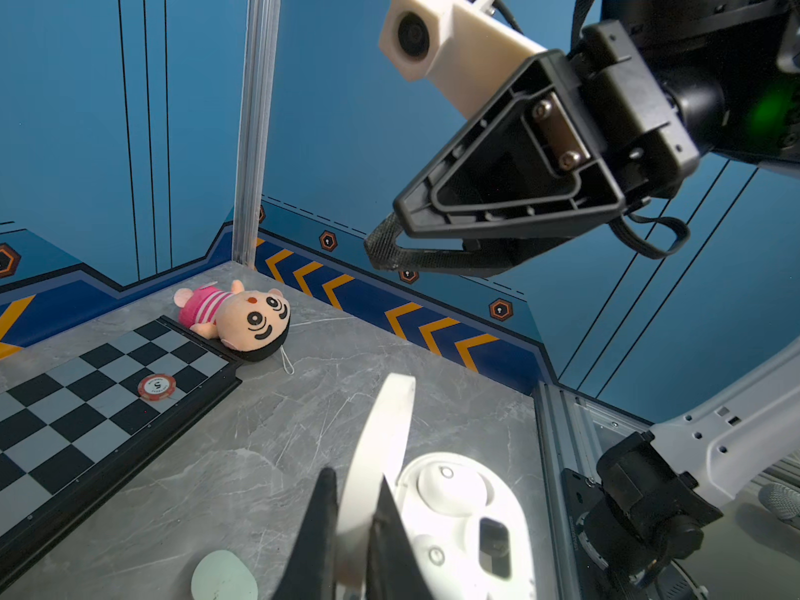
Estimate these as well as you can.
To push the plush doll off the nearer of the photo's left and right edges, which side of it do I poke, right or left?
right
Measured horizontally, which side edge of the photo is a longer distance from the plush doll: left or right?
right
